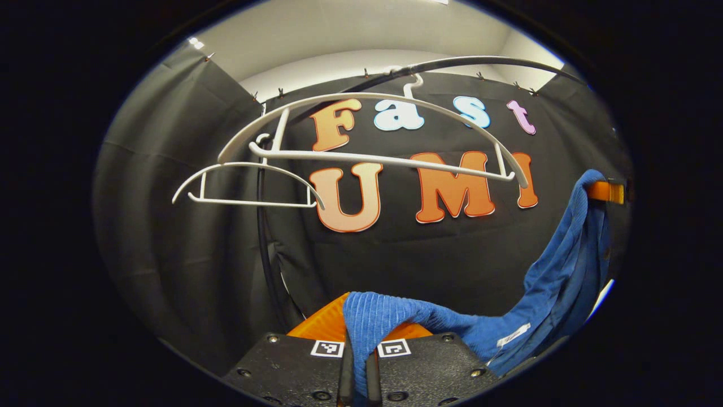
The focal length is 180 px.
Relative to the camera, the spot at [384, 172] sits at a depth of 733 millimetres.
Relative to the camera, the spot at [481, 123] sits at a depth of 631 millimetres.
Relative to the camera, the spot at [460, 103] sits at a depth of 654 millimetres.
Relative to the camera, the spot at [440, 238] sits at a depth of 664 millimetres.
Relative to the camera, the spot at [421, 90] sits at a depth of 703 millimetres.
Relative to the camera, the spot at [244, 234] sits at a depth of 651 millimetres.
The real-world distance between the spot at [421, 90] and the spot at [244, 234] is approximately 1140 millimetres.
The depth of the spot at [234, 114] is 631 millimetres.
